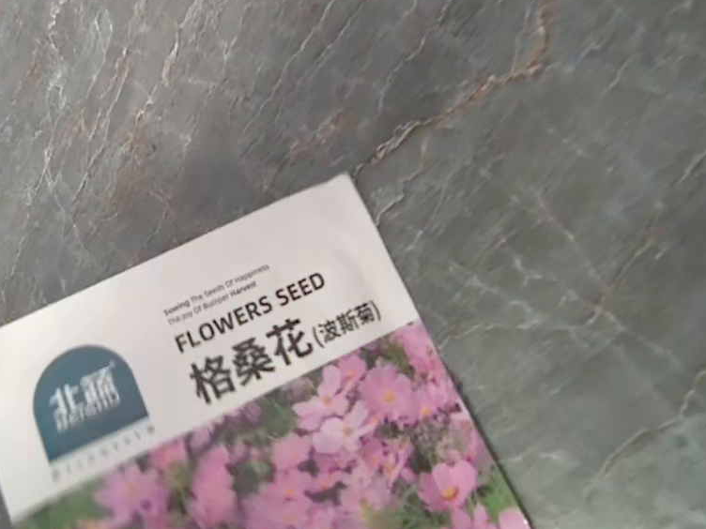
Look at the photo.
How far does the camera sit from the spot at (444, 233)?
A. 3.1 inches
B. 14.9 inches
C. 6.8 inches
C. 6.8 inches
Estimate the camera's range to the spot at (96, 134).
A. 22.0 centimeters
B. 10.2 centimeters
A. 22.0 centimeters
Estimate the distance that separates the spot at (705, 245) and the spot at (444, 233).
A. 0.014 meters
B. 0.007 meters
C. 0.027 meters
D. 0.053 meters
D. 0.053 meters
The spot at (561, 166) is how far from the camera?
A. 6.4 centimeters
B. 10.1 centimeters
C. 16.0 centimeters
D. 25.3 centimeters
C. 16.0 centimeters
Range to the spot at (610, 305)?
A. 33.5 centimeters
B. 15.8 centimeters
B. 15.8 centimeters
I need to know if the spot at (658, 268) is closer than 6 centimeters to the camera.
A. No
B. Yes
A. No
